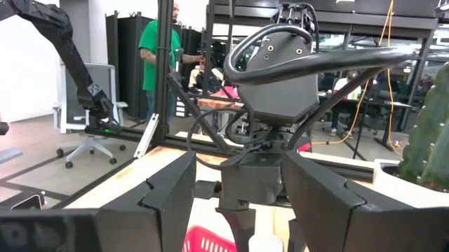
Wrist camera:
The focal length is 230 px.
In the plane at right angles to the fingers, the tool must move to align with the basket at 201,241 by 3.7 cm to the left and 17.9 cm down.
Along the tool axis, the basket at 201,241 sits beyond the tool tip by 11.7 cm.
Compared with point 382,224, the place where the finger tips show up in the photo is higher.
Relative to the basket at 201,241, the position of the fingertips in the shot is higher.
